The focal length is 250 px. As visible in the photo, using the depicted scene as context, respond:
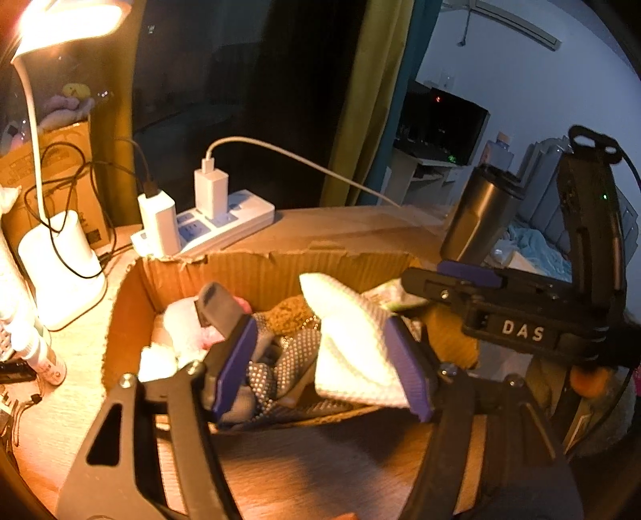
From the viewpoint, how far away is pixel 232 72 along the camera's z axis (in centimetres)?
46.9

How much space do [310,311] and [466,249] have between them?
0.865ft

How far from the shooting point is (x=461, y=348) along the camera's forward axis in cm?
16.9

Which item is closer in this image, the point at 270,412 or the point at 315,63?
the point at 270,412

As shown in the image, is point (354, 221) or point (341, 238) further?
point (354, 221)

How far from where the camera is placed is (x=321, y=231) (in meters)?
0.354

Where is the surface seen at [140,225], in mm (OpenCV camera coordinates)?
(-256, -48, 284)

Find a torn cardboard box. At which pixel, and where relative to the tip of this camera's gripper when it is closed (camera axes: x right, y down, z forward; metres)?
[257,272], offset (-0.050, -0.024, 0.066)

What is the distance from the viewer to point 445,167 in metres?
1.313

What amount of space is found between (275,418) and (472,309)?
110 mm

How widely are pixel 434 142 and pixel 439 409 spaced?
1.783m

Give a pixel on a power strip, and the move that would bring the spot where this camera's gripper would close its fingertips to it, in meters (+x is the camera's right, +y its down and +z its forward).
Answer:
(224,224), offset (-0.113, -0.076, 0.150)

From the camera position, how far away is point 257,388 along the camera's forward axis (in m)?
0.120

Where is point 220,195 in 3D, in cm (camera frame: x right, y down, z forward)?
(-11.8, -7.6, 27.3)

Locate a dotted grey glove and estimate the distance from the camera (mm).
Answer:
[281,360], 154 mm

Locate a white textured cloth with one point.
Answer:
[357,348]

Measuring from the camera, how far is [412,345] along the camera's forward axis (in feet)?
0.301

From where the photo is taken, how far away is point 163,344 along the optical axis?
169 mm

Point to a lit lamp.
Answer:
(60, 264)

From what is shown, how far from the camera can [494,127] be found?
1.310 meters

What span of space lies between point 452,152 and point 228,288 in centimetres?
171.1

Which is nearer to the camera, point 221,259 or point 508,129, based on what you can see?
point 221,259
